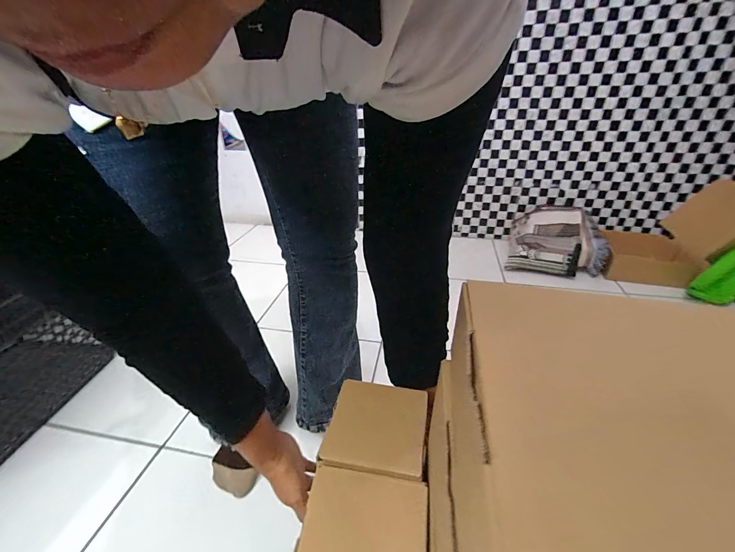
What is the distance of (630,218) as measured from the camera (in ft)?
4.714

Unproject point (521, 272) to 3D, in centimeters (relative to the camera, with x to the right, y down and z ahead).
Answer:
(61.7, -1.6, 133.4)

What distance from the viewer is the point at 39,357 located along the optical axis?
84.0 centimetres

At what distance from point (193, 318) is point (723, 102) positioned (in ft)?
5.712

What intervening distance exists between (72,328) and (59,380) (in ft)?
0.457

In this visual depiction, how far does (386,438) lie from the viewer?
353mm

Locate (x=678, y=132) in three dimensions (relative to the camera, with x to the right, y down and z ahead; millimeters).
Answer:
(1111, -511, 1186)

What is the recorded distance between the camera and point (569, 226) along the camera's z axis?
4.410 feet

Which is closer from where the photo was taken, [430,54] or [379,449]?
[430,54]

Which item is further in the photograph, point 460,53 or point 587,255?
point 587,255

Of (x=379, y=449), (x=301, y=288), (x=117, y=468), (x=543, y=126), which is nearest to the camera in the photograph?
(x=379, y=449)

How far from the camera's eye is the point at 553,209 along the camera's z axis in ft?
4.639

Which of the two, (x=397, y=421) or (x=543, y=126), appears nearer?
(x=397, y=421)

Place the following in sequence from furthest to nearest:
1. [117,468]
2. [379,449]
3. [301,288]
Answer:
[117,468], [301,288], [379,449]

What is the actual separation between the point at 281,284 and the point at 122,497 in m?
0.677

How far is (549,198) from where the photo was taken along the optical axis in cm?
142.8

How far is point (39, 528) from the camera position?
1.899ft

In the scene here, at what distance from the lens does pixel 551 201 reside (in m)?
1.429

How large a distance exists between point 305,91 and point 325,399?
552 millimetres

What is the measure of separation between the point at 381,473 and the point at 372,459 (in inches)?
0.67

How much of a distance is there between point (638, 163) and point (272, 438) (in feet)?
5.268

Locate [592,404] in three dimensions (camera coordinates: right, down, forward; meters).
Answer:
(0.795, 0.455, 1.174)

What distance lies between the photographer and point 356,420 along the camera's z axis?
0.372 metres
